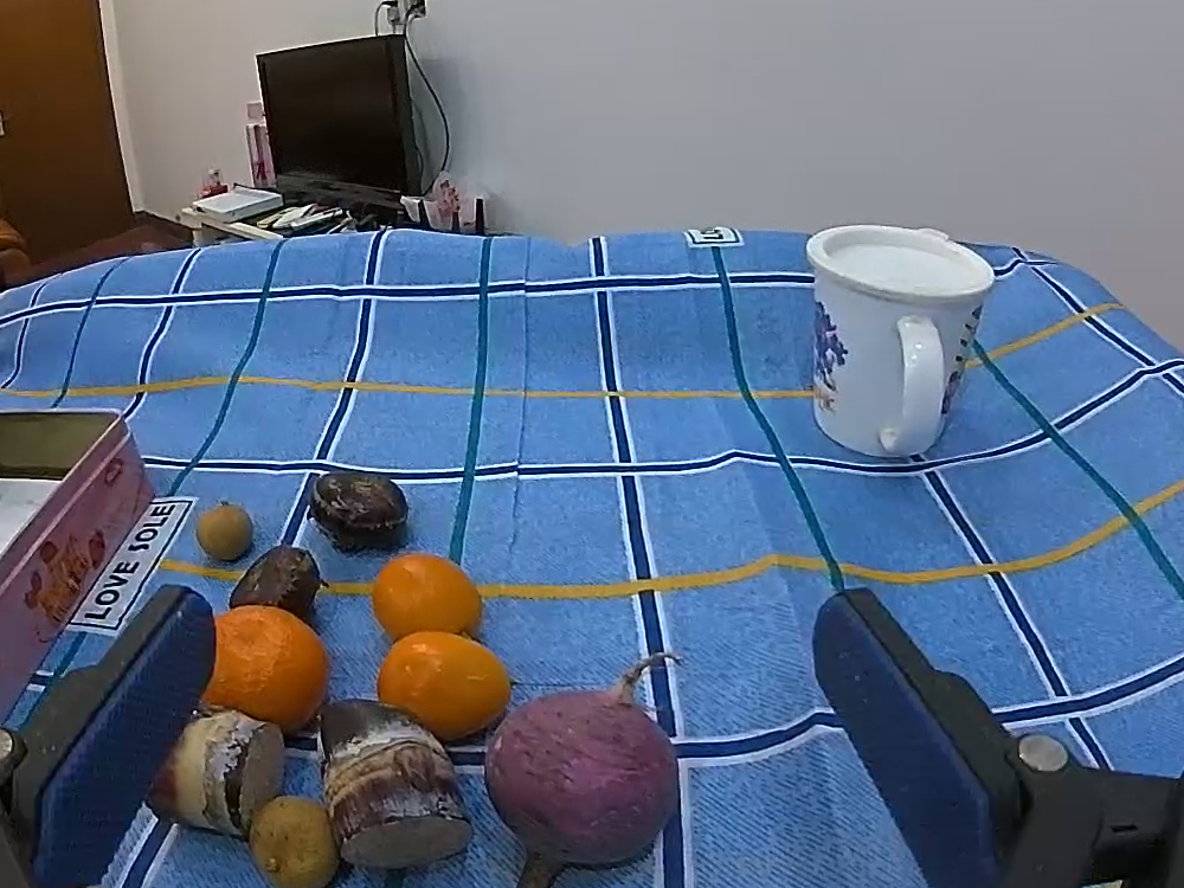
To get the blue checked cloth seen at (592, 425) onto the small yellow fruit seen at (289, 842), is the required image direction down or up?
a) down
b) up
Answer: a
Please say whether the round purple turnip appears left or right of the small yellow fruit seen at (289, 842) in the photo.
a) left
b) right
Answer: b
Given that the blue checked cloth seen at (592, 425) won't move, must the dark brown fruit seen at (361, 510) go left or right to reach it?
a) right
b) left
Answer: a
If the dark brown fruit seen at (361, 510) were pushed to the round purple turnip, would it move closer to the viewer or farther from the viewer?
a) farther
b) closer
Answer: b
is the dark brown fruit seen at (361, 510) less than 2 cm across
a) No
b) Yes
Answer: a
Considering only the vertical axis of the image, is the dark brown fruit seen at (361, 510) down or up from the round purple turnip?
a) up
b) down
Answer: a
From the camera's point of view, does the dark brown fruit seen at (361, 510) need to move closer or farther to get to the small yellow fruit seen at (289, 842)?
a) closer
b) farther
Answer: a
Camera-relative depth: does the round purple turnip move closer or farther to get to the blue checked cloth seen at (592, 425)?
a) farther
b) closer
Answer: a
